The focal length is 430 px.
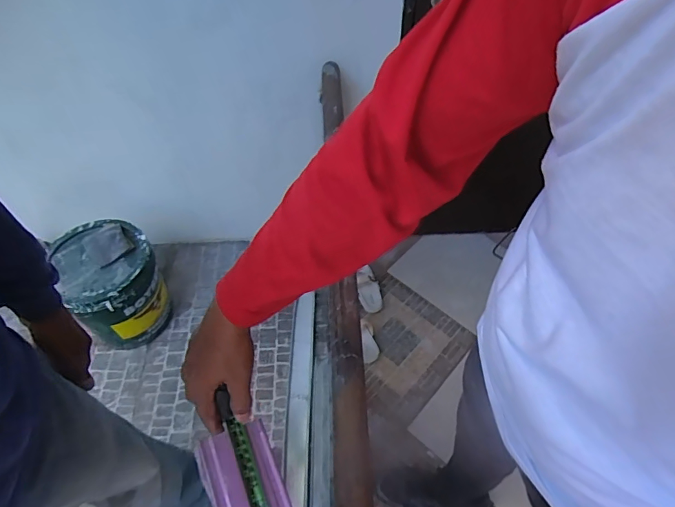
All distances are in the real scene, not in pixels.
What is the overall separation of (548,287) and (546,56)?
0.146 metres

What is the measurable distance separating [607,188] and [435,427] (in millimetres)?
1244

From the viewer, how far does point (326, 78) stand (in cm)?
110.3

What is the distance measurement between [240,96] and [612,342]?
1.365 m

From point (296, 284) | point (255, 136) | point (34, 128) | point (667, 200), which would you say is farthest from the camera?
point (255, 136)

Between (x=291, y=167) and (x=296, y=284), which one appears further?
(x=291, y=167)

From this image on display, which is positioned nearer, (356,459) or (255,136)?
(356,459)

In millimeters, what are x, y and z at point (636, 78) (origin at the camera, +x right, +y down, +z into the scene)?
(132, -77, 191)

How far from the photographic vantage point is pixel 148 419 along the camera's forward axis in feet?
4.317

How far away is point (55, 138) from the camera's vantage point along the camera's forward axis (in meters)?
1.225

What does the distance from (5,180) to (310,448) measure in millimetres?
1216

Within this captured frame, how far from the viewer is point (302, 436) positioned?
129.9 centimetres

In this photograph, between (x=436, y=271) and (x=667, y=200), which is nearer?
(x=667, y=200)

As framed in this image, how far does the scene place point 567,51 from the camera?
0.223 m

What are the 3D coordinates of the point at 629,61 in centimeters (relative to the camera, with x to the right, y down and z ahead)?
(13.0, -8.5, 19.2)

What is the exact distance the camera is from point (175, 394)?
4.479ft

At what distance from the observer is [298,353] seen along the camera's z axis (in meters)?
1.443

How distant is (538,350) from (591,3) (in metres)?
0.205

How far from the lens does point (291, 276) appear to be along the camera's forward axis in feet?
1.342

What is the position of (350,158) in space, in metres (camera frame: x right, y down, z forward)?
(0.010, -0.079, 0.357)

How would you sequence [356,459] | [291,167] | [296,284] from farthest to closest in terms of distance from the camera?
[291,167] > [356,459] > [296,284]

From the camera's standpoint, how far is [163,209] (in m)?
1.654

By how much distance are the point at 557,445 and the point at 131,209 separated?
160.2 cm
